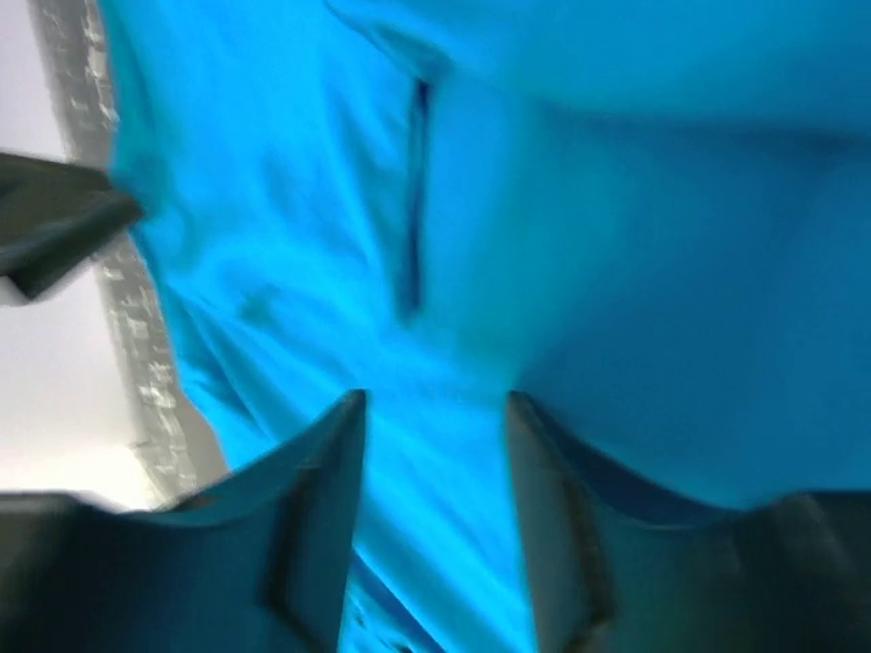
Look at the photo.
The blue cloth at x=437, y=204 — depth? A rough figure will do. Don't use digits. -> Fourteen centimetres.
